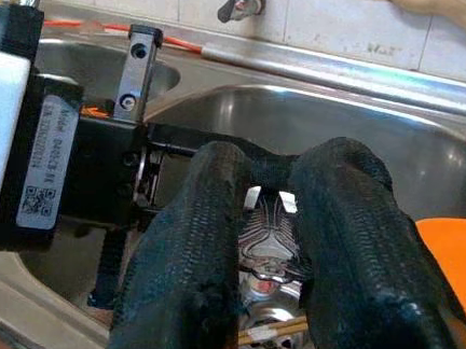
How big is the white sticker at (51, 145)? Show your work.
Real size ~ 3.9 cm
Opposite edges: (33, 228), (62, 99)
Apparent size = sqrt((62 - 33)**2 + (228 - 99)**2) = 132 px
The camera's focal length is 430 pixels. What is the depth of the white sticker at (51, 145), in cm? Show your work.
Distance = focal length * real size / apparent size = 430 * 3.9 / 132 = 12.7 cm
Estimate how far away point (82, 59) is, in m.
0.69
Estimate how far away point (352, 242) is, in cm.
6.5
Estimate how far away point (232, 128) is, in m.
0.56
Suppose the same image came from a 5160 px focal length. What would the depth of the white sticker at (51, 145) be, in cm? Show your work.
Distance = focal length * real size / apparent size = 5160 * 3.9 / 132 = 152.5 cm
